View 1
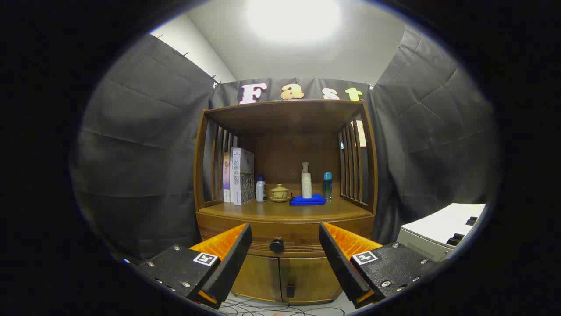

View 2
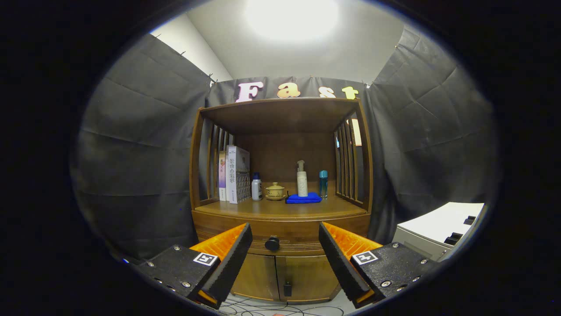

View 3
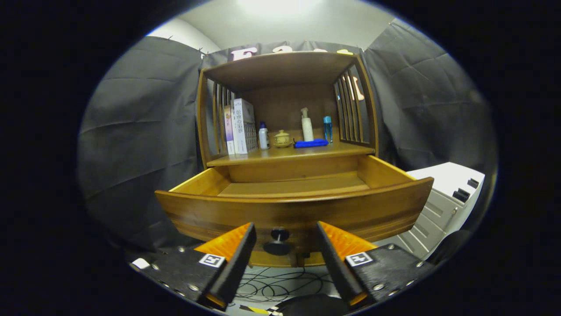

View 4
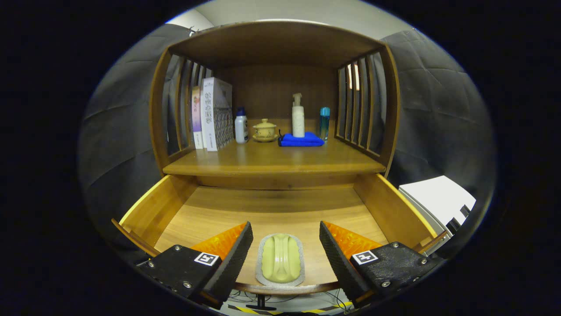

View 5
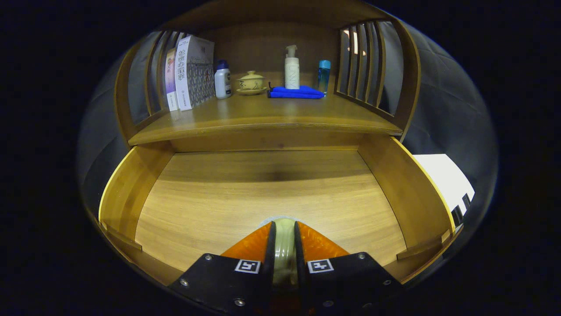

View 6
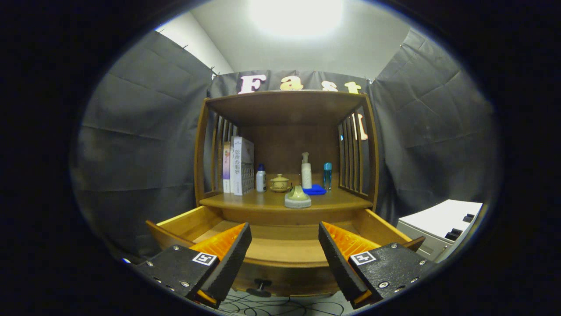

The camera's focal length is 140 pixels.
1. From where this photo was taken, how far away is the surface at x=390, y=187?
about 99 cm
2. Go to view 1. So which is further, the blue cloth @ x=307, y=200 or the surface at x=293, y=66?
the surface at x=293, y=66
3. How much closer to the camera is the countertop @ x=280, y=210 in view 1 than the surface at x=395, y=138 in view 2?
47 cm
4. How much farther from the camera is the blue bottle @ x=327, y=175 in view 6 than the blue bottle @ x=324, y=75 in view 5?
28 cm
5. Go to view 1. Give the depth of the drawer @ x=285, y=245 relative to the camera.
about 34 cm
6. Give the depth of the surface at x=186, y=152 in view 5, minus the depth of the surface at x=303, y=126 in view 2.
-32 cm
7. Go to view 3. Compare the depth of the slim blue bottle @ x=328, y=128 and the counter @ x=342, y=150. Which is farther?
the slim blue bottle
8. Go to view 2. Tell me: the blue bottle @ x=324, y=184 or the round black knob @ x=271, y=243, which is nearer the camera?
the round black knob
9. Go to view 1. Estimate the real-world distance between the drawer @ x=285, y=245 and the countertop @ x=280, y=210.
about 15 cm
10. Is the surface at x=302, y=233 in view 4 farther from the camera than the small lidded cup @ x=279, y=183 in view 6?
no
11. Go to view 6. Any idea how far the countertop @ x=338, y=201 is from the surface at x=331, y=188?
about 24 cm
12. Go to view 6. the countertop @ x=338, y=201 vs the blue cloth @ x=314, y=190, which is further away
the blue cloth
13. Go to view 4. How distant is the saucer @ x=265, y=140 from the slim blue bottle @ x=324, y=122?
about 22 cm
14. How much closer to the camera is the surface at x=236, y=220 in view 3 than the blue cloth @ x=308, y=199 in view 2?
36 cm
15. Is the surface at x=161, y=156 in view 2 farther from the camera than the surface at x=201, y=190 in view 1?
yes
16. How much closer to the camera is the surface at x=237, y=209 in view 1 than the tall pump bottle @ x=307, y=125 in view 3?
17 cm
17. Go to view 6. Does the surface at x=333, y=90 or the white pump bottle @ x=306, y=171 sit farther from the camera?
the surface at x=333, y=90
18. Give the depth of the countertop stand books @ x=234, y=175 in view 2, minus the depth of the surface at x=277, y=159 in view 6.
-20 cm
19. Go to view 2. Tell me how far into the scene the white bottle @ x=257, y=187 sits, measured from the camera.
about 59 cm
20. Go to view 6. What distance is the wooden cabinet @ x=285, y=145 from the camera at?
about 72 cm
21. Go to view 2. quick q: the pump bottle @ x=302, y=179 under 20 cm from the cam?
no
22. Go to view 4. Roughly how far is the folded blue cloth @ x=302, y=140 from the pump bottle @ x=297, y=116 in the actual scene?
about 12 cm
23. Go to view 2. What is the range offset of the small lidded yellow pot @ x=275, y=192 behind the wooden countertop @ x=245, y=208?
about 14 cm
